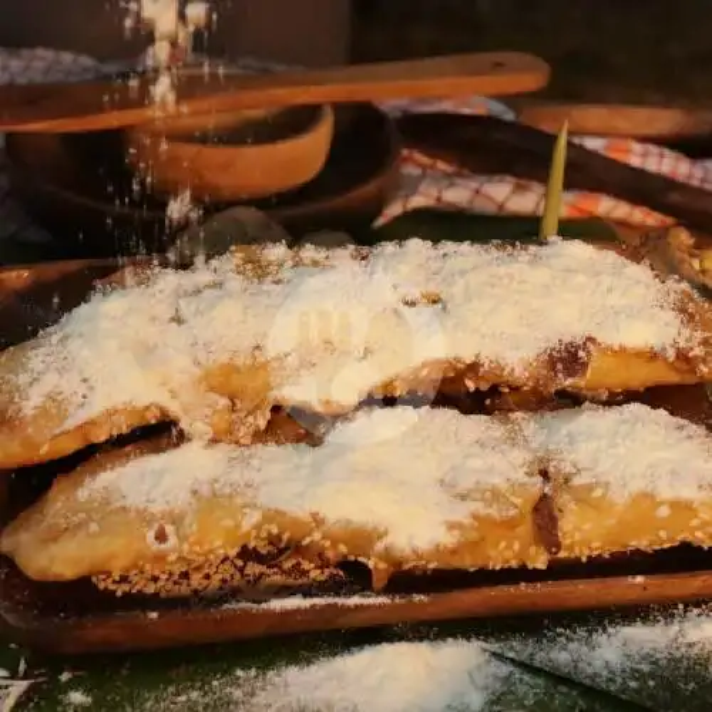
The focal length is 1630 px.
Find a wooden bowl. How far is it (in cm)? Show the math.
Pixel: (232, 153)
Edges: (130, 161), (331, 144)
Size in pixels = √((331 - 130)² + (161 - 144)²) = 202 px
True size ≈ 8.0 cm
Depth = focal length · true size / size in pixels = 1630 · 8.0 / 202 = 64.6 cm
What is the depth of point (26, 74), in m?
0.771
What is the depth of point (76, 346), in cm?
53.1
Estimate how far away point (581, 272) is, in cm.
56.9
